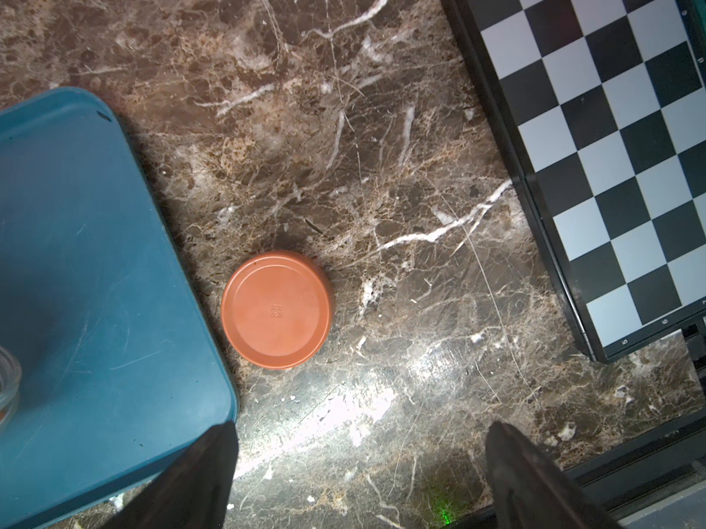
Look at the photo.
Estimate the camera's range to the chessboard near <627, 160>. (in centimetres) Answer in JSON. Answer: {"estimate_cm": 20.5}
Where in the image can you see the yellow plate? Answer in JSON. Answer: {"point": null}
